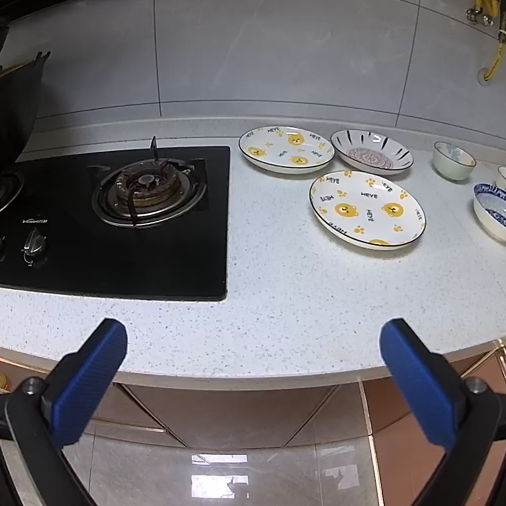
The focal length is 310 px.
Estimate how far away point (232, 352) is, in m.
0.297
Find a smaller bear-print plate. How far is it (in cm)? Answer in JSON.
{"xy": [286, 149], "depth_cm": 63.2}
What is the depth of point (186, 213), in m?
0.458
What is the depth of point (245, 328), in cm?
32.0
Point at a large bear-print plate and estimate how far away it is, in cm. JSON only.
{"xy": [367, 210], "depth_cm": 48.1}
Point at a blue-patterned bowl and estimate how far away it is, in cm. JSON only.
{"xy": [504, 212], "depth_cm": 49.8}
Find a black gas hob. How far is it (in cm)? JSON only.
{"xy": [85, 214], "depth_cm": 44.6}
